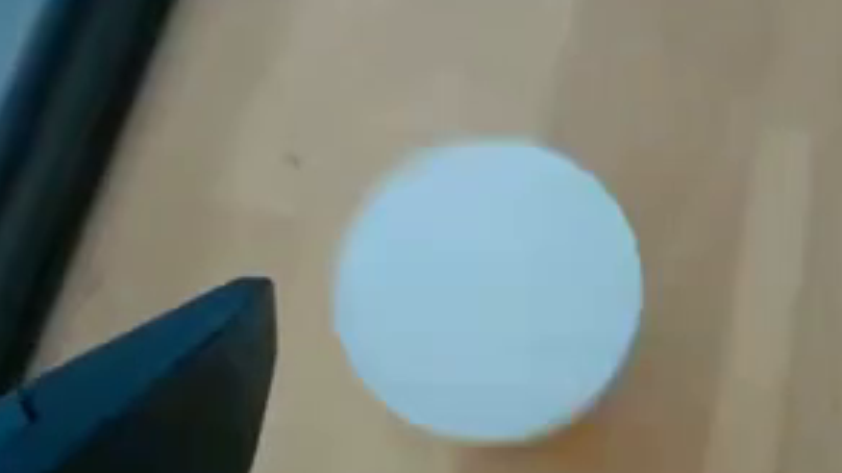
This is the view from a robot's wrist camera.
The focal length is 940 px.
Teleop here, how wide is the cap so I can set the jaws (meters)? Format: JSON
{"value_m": 0.044}
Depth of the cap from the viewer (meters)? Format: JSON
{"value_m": 0.133}
